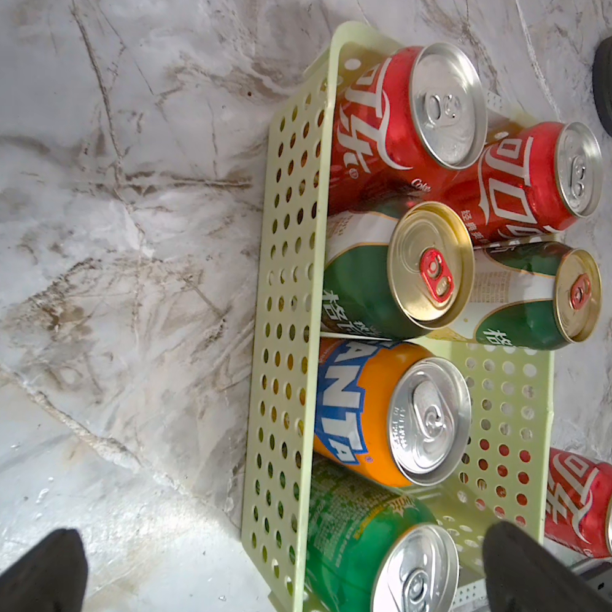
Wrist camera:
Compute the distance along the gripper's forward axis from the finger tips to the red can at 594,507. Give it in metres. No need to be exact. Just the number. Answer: 0.14
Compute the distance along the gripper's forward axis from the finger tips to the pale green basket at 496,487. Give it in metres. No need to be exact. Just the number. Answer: 0.17
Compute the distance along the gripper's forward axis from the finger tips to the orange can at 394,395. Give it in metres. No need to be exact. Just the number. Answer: 0.08
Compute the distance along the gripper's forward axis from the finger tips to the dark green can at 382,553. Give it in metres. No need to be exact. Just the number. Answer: 0.05
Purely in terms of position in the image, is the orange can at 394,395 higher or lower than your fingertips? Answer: higher
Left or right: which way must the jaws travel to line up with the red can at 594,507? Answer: right
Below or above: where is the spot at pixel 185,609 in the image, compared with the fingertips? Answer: below
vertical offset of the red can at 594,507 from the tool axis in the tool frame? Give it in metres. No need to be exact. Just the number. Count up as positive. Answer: -0.16
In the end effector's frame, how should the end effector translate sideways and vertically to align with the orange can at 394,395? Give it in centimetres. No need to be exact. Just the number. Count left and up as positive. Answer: -5, -2
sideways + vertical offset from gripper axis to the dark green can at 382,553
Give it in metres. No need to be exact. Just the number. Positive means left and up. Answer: -0.04, -0.08
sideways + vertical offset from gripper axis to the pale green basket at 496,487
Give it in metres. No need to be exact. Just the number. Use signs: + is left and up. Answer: -0.17, -0.17
